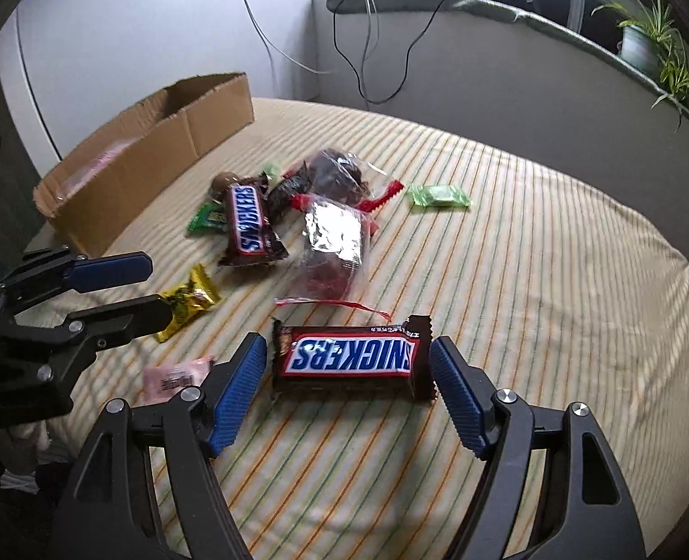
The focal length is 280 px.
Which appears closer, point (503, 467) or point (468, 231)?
point (503, 467)

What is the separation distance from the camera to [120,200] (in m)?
0.173

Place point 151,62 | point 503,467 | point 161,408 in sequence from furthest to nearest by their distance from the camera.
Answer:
1. point 151,62
2. point 161,408
3. point 503,467

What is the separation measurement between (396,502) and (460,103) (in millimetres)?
652

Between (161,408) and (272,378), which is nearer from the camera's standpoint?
(161,408)

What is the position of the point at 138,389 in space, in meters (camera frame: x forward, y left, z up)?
(0.117, 0.115, -0.063)

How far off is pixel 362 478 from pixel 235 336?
0.094 metres

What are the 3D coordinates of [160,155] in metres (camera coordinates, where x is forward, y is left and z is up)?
(0.193, 0.166, 0.109)

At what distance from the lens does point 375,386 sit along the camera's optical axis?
115 millimetres

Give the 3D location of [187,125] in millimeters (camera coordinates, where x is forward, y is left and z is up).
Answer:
(203, 149, 143)

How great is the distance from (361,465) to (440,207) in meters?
0.174

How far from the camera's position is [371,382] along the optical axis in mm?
113

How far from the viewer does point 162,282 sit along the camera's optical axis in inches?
6.17

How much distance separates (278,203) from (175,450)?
159 mm

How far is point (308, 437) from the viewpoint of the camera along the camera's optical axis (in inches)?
4.35

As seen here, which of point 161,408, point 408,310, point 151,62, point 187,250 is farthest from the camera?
point 151,62

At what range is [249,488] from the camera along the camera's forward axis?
9.5cm

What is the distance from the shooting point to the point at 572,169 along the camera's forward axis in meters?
0.422

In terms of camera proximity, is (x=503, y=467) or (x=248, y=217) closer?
(x=503, y=467)

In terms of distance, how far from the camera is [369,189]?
0.605ft

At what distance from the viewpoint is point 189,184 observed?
22.1 centimetres

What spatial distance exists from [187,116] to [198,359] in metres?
0.215

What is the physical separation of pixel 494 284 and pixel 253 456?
16.2 centimetres
